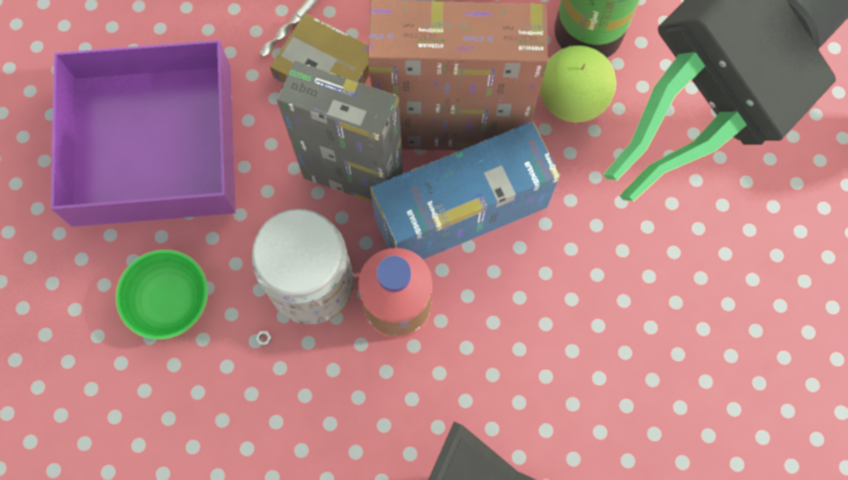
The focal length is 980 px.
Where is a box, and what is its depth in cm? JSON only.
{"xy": [458, 67], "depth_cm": 84.0}
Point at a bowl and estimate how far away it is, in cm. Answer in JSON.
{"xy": [161, 294], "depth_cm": 98.1}
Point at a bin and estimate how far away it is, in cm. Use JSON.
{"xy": [142, 134], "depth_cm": 102.9}
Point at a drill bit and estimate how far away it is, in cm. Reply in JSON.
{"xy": [287, 27], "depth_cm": 105.9}
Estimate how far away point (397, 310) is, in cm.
87.5
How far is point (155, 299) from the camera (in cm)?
97.9
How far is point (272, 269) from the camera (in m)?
0.86
